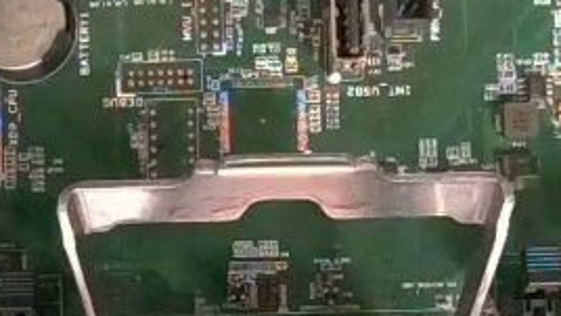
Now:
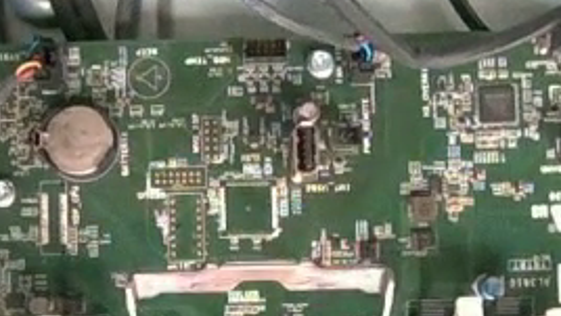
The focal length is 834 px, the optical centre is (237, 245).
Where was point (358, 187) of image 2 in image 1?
[423, 90]
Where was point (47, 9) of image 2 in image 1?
out of view
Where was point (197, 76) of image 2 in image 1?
out of view
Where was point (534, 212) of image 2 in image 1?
out of view
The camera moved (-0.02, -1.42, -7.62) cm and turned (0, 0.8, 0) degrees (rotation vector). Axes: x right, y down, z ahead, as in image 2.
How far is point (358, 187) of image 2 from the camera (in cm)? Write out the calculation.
Match in image 1: (423, 90)
Lens distortion: small
Without the rotation = (423, 90) rotated by (0, -0.8, 0) degrees = (411, 90)
Shift in y = 90 - 187 = -97 px
Pixels from centre = 90 - 245 = -155 px
Depth = (focal length · move down - pixels from centre · move ahead) / shift = (834 · (-1.42) - (-155) · (-7.62)) / (-97) = (-1184.28 - 1181.1) / (-97) = -2365.38 / (-97) = 24.4 cm
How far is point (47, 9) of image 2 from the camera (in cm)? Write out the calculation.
Match in image 1: out of view, so can't triangulate
Depth by eye ≈ 26.0 cm
